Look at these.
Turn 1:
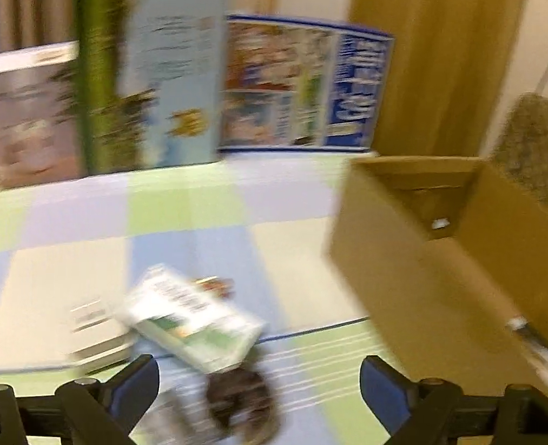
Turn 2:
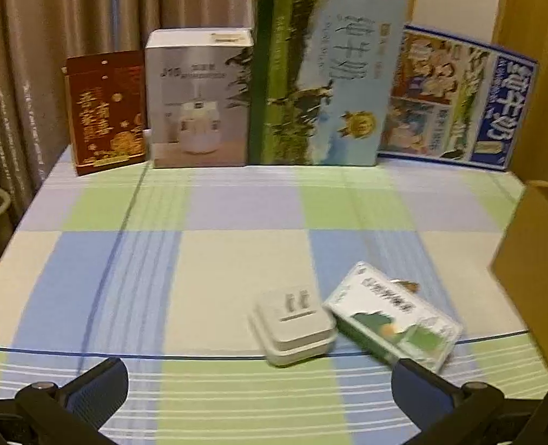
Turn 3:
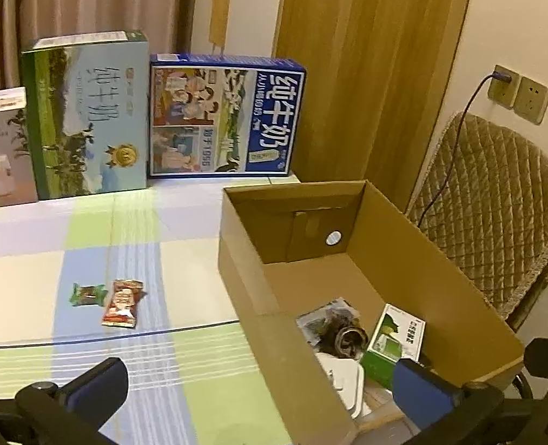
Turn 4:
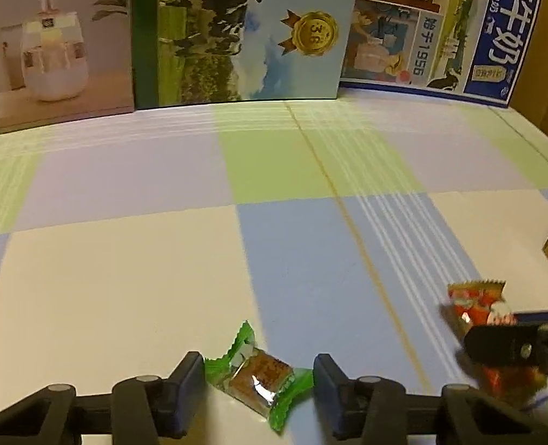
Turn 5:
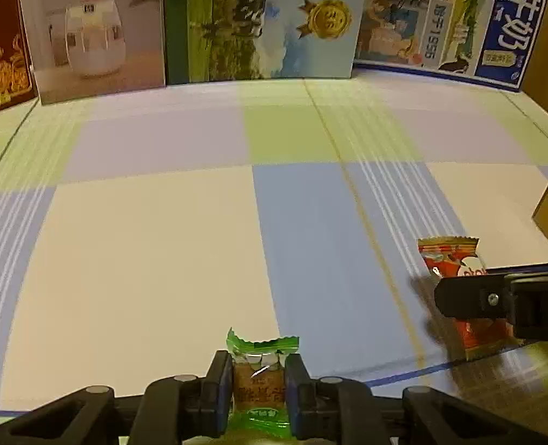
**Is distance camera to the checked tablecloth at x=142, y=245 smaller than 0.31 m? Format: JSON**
{"value": true}

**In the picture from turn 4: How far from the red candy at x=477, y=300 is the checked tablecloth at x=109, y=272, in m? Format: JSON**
{"value_m": 0.188}

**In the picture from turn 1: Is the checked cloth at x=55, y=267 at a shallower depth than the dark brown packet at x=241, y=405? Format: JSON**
{"value": false}

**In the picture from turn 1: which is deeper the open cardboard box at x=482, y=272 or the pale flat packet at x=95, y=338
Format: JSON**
{"value": "open cardboard box"}

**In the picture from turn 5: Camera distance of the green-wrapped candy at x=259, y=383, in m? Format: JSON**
{"value_m": 0.129}

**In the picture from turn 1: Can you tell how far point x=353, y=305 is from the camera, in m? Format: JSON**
{"value_m": 0.408}

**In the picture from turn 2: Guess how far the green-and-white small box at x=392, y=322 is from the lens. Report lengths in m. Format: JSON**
{"value_m": 0.320}

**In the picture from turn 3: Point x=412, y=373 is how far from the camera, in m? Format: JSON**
{"value_m": 0.117}

